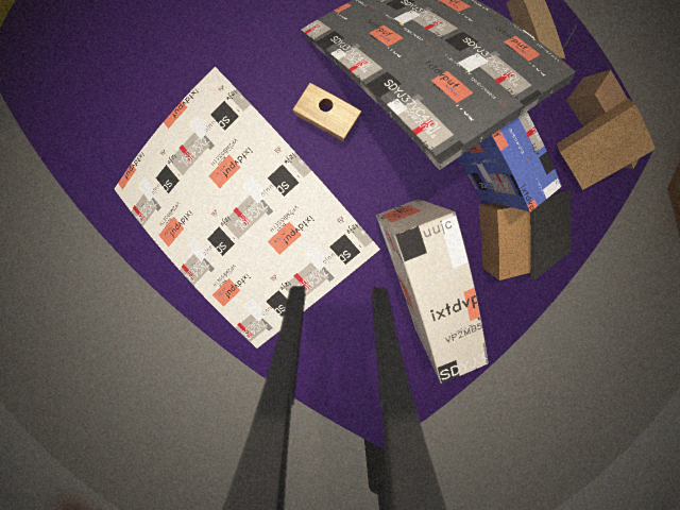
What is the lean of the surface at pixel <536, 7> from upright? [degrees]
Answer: 90
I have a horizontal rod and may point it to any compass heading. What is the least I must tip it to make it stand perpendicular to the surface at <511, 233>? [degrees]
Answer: 90
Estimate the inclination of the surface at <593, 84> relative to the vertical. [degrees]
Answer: 1
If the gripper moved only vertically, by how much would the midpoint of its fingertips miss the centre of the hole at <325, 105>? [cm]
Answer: 11
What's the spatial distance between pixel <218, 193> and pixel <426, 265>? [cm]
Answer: 24
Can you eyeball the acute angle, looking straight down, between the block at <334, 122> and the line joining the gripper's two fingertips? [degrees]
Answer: 30
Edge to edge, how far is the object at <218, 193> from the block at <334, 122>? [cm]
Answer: 3
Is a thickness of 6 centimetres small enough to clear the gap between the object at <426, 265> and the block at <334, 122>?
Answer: Yes.
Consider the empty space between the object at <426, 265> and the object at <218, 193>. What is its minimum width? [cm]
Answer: 1
